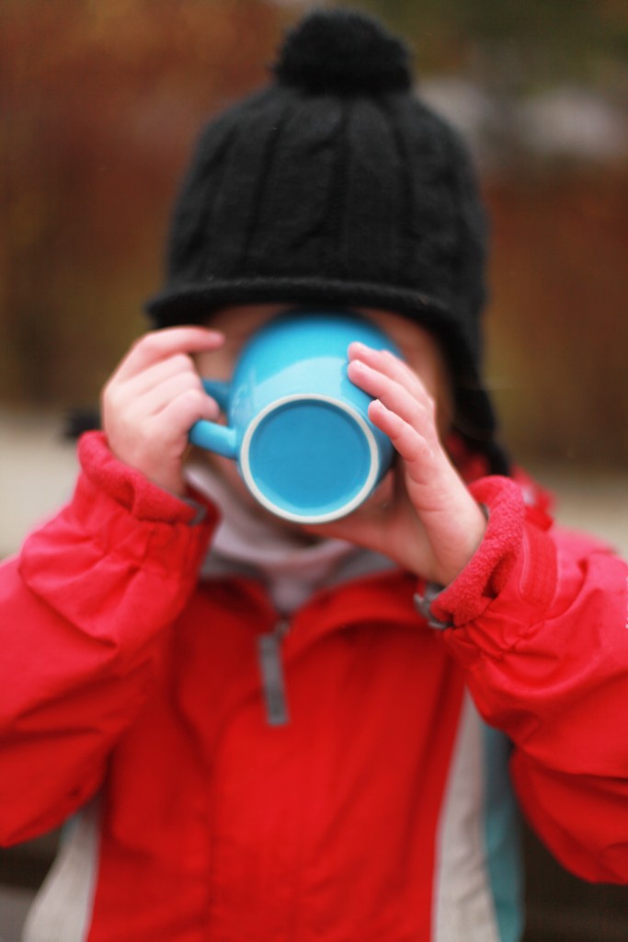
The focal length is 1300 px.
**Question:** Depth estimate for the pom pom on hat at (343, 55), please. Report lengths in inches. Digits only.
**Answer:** 32.7

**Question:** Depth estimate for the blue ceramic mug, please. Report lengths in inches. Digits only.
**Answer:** 26.5

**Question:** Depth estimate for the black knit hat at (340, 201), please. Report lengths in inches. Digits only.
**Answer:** 31.3

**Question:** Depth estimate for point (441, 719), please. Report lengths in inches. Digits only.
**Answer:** 32.3

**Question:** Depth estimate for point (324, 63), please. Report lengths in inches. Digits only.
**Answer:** 32.9

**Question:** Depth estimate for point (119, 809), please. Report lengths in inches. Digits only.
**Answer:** 32.0

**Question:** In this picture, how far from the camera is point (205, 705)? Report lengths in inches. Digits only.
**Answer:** 32.5

